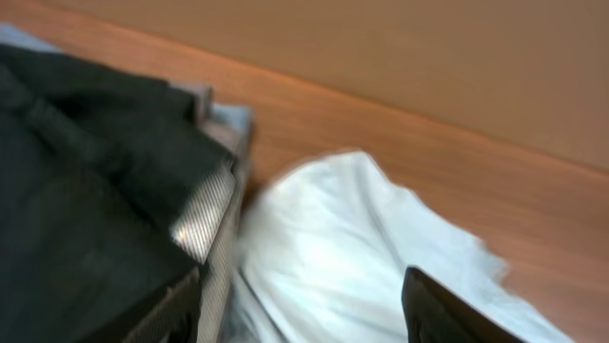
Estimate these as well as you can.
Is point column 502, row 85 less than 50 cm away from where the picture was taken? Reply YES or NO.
YES
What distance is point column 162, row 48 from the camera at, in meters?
0.351 m
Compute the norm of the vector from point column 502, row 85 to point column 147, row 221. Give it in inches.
14.4 in
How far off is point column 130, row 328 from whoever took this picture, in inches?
2.3 in
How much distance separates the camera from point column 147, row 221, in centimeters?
16.5 cm
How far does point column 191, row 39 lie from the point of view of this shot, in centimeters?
34.8 cm
